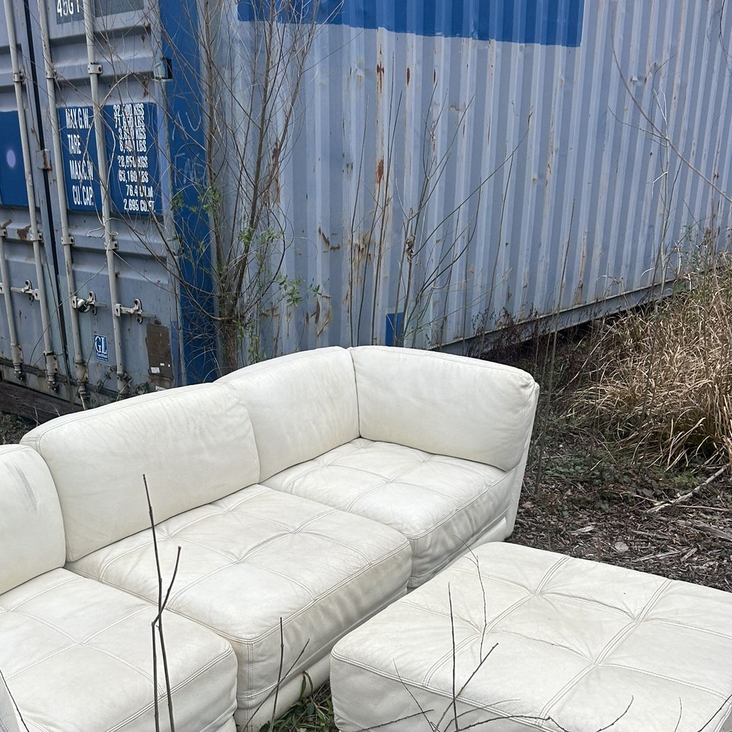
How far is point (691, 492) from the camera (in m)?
3.939
